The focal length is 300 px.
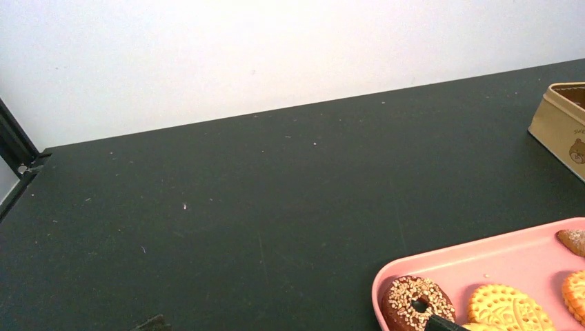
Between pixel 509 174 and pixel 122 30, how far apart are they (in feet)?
1.627

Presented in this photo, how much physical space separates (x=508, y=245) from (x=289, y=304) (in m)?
0.179

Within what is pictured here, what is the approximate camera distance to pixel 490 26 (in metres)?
0.518

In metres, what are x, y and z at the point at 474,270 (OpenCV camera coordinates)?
(0.135, 0.077, 0.223)

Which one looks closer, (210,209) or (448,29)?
(210,209)

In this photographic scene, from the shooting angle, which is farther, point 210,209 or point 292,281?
point 210,209

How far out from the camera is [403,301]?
0.192 metres

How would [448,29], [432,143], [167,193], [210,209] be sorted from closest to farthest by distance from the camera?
[210,209], [167,193], [432,143], [448,29]

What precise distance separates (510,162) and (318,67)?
0.982 ft

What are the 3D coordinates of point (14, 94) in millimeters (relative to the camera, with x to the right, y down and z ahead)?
(-378, -100, 400)

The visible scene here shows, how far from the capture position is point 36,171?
15.26 inches

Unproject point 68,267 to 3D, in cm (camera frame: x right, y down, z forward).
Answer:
(-19.5, 8.5, 25.5)

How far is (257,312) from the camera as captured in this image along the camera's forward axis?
212 millimetres

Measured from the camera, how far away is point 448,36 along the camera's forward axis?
0.510m

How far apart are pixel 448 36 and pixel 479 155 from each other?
273mm

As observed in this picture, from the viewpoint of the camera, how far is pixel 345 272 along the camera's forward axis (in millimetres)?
233

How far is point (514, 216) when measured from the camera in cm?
26.6

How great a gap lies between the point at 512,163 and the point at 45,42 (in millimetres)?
579

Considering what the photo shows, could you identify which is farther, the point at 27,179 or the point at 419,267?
the point at 27,179

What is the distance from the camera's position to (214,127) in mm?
444

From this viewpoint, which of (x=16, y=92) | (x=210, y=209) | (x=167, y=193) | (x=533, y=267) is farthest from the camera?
(x=16, y=92)

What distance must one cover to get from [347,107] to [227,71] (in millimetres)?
190

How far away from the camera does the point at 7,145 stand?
0.412 meters
